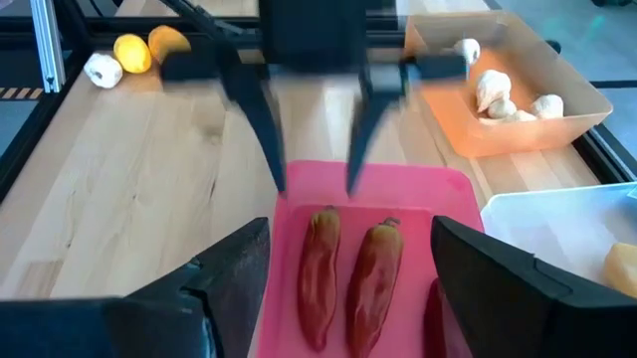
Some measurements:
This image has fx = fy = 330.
Tell me the distance from the camera to the red chili near (317,269). (in millimetres) No need to be exact. Number only.
292
Tell me the distance from the camera to the pink tray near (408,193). (in millimetres) No need to be exact. Number only.
349
By how much, and which way, is the pink tray off to the side of the gripper in millimetres? No need to be exact.
right by 87
teleop check: sideways distance from claw to the red chili near (317,269) in millimetres? No need to be exact.
left by 12
